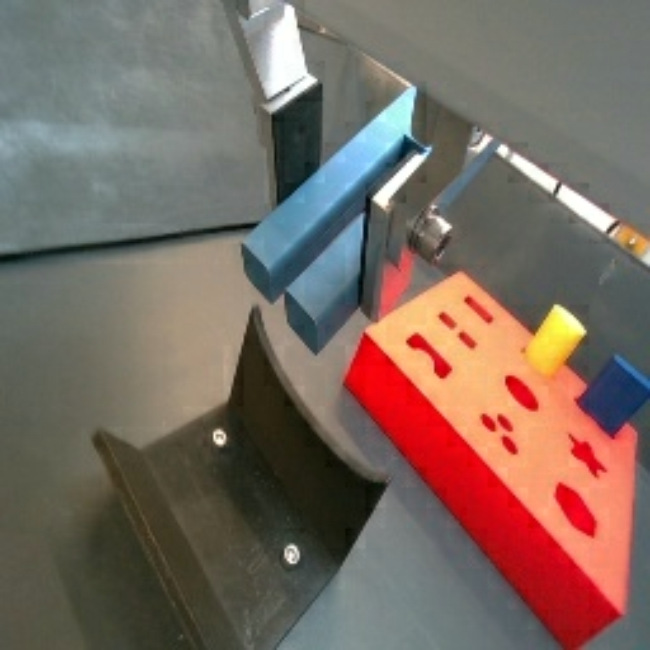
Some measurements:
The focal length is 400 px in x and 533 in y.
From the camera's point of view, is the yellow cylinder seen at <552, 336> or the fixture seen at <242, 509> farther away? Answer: Farther: the yellow cylinder
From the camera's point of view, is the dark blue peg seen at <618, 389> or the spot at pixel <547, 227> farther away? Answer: Farther: the spot at pixel <547, 227>
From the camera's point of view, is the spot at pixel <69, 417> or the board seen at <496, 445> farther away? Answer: Farther: the board seen at <496, 445>
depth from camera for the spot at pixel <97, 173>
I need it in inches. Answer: Estimated at 13.9in.
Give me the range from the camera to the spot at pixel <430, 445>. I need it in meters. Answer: Close to 0.324m.
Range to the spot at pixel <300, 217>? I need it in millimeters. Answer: Approximately 132mm.
